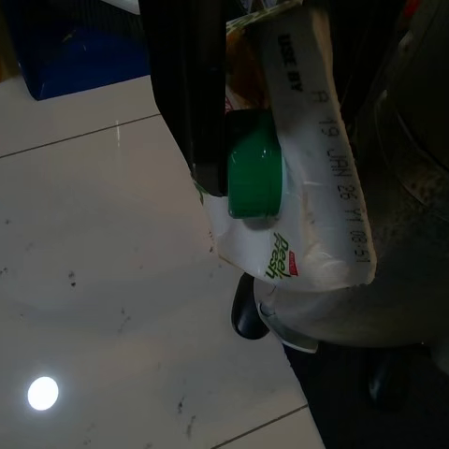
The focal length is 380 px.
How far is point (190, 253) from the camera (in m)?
0.601
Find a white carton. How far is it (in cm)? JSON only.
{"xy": [315, 196], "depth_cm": 8.2}
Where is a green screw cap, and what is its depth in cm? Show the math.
Location: (253, 177)
Edges: (252, 109), (254, 217)
Apparent size = sqrt((254 - 252)**2 + (217 - 109)**2) = 108 px
Physical size ~ 2.5 cm
Distance = focal length * physical size / apparent size = 380 * 2.5 / 108 = 8.8 cm
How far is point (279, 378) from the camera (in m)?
0.586
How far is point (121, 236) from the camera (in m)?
0.605
